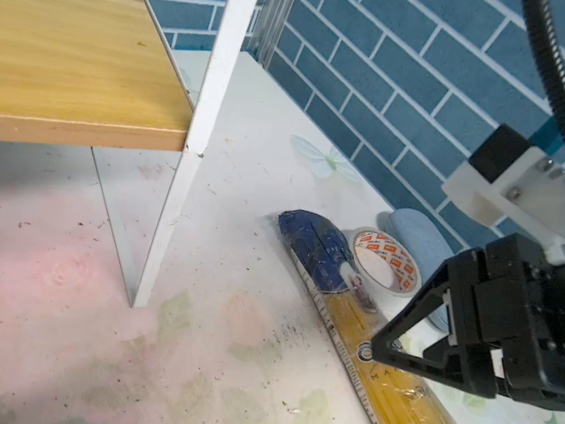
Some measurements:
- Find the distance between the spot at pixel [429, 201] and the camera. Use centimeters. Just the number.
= 59.2
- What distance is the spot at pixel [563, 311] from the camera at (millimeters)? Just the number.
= 180
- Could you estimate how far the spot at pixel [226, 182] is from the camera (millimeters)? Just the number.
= 428
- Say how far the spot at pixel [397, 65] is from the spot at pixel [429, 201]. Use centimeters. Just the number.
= 18.3
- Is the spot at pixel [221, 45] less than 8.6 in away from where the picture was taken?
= yes
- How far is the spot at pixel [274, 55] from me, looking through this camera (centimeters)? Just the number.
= 72.4
